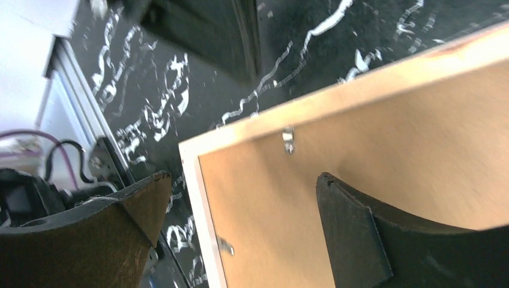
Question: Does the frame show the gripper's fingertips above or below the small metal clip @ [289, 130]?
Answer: Below.

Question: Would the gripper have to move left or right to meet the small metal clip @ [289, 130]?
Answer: Right.

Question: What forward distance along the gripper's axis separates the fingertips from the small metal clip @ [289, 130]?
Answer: Roughly 47 mm.

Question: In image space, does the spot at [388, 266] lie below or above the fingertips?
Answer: Below.

